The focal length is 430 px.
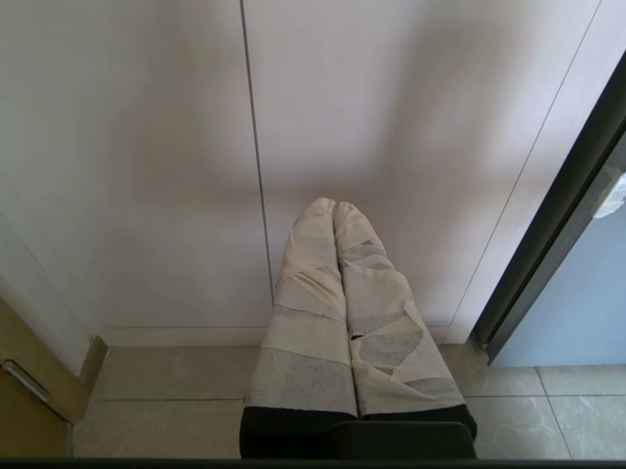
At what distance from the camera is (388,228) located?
841mm

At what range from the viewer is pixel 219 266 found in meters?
0.900

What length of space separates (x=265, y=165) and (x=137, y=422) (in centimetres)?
72.1

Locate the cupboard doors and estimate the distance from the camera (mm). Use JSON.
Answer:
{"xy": [190, 162], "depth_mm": 704}

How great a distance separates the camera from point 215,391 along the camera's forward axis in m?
1.073

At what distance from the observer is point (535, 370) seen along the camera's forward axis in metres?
1.148

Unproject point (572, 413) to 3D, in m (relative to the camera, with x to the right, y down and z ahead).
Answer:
(0.638, 0.443, 1.080)

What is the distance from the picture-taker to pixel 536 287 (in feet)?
2.932

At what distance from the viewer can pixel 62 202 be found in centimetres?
74.1

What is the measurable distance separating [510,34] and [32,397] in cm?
103.9

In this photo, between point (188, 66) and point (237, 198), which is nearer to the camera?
point (188, 66)

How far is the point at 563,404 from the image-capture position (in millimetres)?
1094

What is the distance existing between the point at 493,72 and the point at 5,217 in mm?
841

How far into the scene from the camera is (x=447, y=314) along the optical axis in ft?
3.554

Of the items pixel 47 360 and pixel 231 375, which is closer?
pixel 47 360

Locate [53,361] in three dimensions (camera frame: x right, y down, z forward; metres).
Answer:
(-0.547, 0.268, 0.872)

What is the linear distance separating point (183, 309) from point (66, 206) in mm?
374

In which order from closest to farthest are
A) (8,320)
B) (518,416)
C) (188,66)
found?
(188,66) < (8,320) < (518,416)
